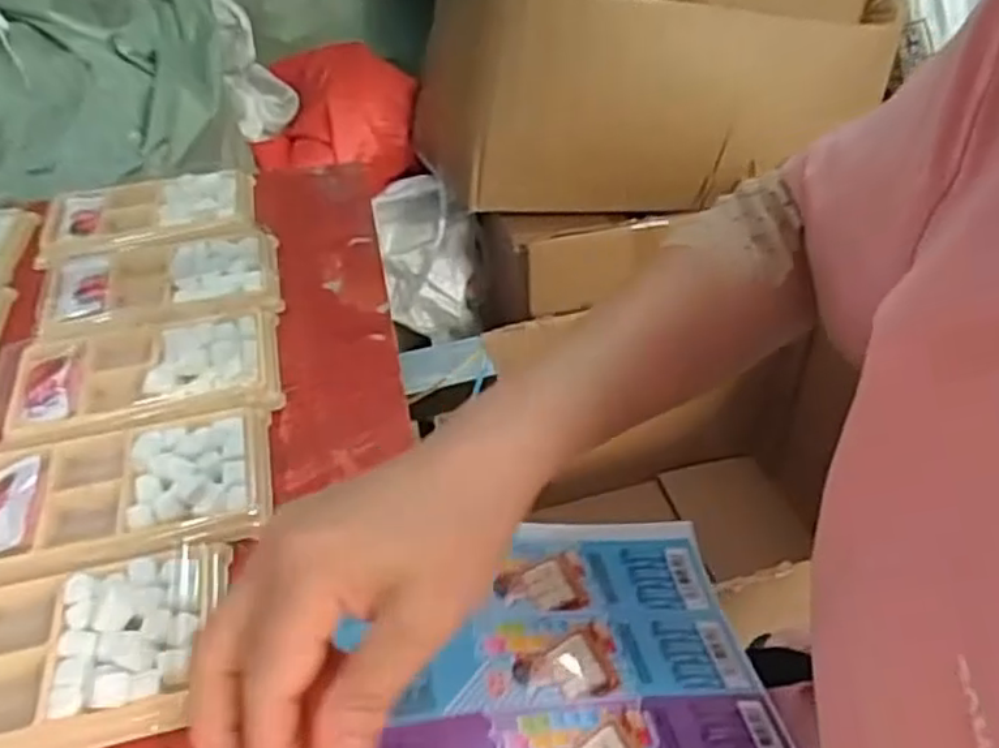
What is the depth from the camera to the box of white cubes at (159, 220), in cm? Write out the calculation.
Edges: (40, 235), (254, 191)
True size across the view ≈ 14.4 cm
Apparent size = sqrt((254 - 40)^2 + (235 - 191)^2) = 218 px
Focal length ≈ 820 px
Distance from the camera = focal length * true size / apparent size = 820 * 14.4 / 218 = 54.2 cm
